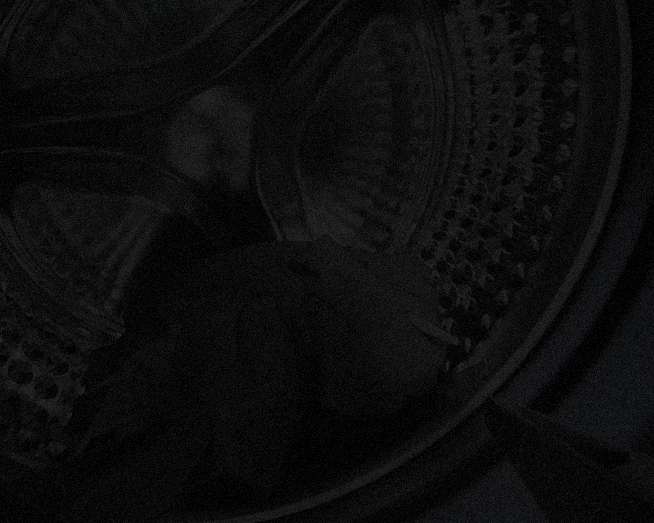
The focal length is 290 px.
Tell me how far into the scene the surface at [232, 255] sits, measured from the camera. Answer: The scene depth at the surface at [232, 255] is 19.5 centimetres.
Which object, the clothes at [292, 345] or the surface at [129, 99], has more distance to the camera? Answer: Between the clothes at [292, 345] and the surface at [129, 99], the one lying at greater depth is the surface at [129, 99].
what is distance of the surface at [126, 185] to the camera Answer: Measured from the camera, the surface at [126, 185] is 21.5 centimetres away.
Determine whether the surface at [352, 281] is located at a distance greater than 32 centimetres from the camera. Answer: No
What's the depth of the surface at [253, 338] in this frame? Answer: Along the camera's viewing axis, the surface at [253, 338] is 13.7 centimetres out.
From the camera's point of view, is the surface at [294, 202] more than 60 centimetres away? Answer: No
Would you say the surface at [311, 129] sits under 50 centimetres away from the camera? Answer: Yes
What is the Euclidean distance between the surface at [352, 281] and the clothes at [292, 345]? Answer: From the surface at [352, 281] to the clothes at [292, 345] it is 4.9 centimetres.
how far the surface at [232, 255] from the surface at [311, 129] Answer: The surface at [311, 129] lies at a distance from the surface at [232, 255] of about 13.9 centimetres.
